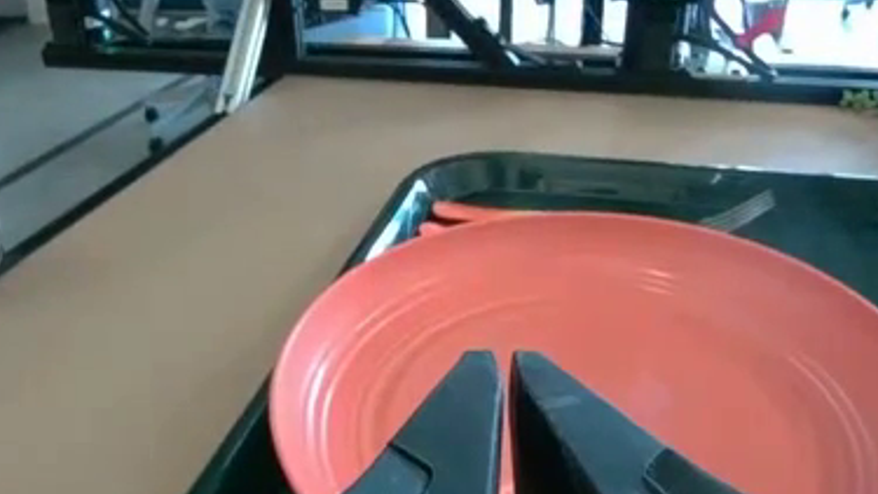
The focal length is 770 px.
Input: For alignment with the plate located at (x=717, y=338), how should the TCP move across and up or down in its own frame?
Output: 0.111 meters to the right and 0.097 meters down
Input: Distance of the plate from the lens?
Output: approximately 0.345 meters
